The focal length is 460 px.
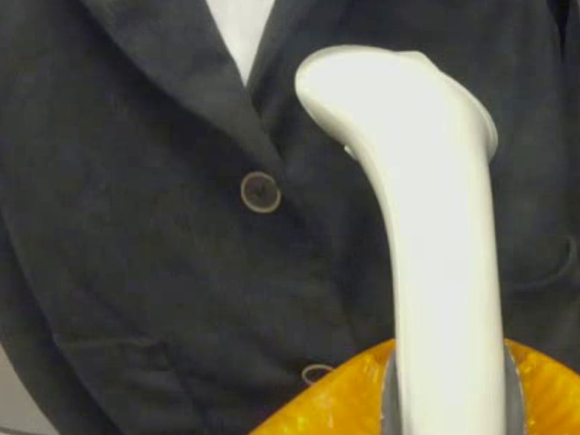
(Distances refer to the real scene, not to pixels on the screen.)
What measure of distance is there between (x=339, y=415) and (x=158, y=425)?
0.184 m

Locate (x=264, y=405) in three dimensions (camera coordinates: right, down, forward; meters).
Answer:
(-0.024, 0.120, 0.238)

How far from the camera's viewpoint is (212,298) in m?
0.225

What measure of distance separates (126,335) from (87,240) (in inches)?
2.30

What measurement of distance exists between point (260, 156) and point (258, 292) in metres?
0.075

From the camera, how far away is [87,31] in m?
0.195

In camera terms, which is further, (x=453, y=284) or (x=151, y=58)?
(x=151, y=58)

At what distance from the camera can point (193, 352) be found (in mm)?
230

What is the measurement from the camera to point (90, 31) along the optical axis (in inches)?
7.68

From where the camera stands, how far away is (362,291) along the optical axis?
0.752ft

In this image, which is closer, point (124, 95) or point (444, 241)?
point (444, 241)

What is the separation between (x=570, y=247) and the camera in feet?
0.743

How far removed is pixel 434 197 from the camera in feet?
0.415

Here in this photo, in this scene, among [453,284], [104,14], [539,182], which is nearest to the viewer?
[453,284]

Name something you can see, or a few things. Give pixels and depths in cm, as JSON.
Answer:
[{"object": "black jacket", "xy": [134, 115], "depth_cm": 20.6}, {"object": "garment steamer", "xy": [426, 241], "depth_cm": 12.4}]

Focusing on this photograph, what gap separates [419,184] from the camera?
13.0 centimetres

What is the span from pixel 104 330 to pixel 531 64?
28.6 centimetres

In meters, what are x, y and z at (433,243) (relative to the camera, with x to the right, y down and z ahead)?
(0.039, 0.008, 0.123)
